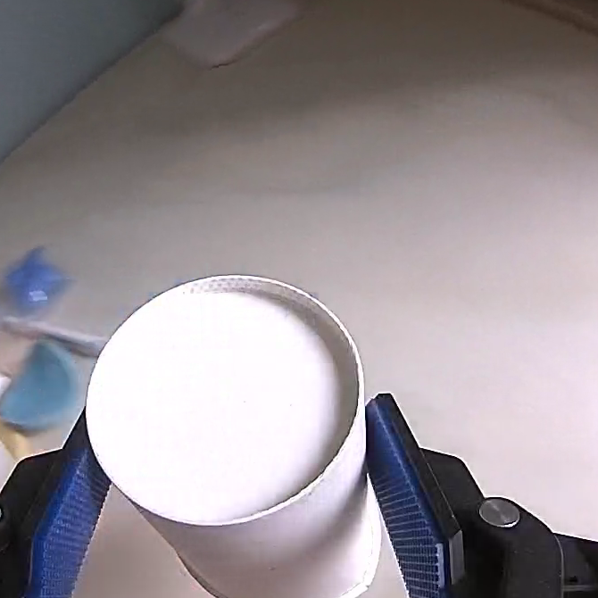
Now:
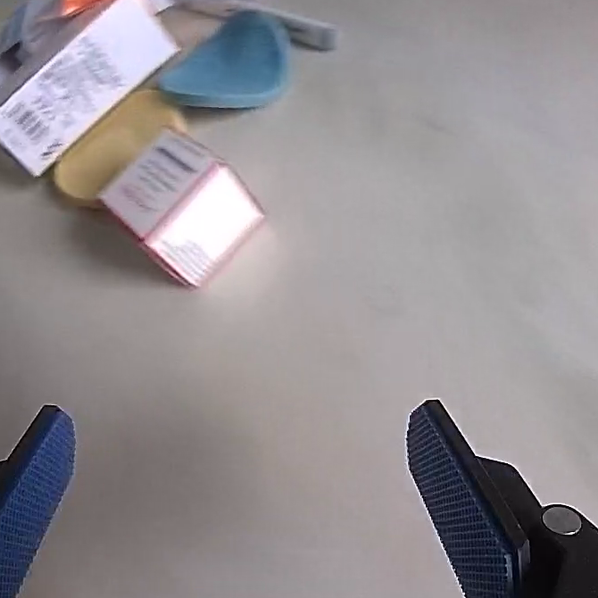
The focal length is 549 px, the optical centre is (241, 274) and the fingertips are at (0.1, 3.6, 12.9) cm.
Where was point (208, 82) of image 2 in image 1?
[31, 405]
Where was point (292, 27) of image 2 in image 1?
[74, 346]
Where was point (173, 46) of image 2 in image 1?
[1, 377]
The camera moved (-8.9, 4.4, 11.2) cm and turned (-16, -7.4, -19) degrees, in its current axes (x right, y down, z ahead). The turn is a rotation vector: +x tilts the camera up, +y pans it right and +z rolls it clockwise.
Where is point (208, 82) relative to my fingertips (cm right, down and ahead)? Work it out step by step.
In image 1: (31, 405)
Lens distortion: too large to triangulate
Depth by eye ≈ 27.0 cm
Right of the camera ≈ -1.7 cm
Down from the camera ≈ -9.9 cm
Offset = (right, down, depth) - fingertips = (-1.7, -9.9, 27.0) - (0.1, 3.6, 12.9) = (-1.8, -13.5, 14.1) cm
Would closing now pinch that exact spot? no
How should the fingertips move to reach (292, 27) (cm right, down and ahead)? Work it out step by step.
In image 1: (74, 346)
Lens distortion: too large to triangulate
Depth by eye ≈ 27.3 cm
Right of the camera ≈ 2.7 cm
Down from the camera ≈ -13.3 cm
Offset = (right, down, depth) - fingertips = (2.7, -13.3, 27.3) - (0.1, 3.6, 12.9) = (2.6, -16.9, 14.4) cm
Would closing now pinch that exact spot? no
